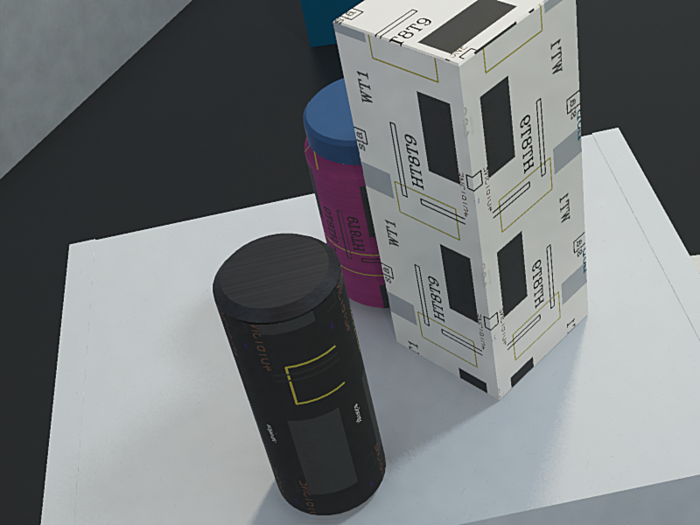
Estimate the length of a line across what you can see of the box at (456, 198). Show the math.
Real size ≈ 10.2 cm
Opposite edges: (369, 202), (583, 193)
Size in pixels = sqrt((583 - 369)^2 + (202 - 193)^2) = 214 px
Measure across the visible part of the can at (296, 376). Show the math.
Real size ≈ 5.2 cm
Opposite edges: (245, 393), (361, 355)
Size in pixels = sqrt((361 - 245)^2 + (393 - 355)^2) = 122 px
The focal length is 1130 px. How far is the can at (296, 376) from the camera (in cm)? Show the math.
Depth = focal length * real size / size in pixels = 1130 * 5.2 / 122 = 48.2 cm
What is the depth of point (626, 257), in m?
0.620
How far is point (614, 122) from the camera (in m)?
3.080
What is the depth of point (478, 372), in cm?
55.7
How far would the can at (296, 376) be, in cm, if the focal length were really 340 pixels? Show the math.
Depth = focal length * real size / size in pixels = 340 * 5.2 / 122 = 14.5 cm
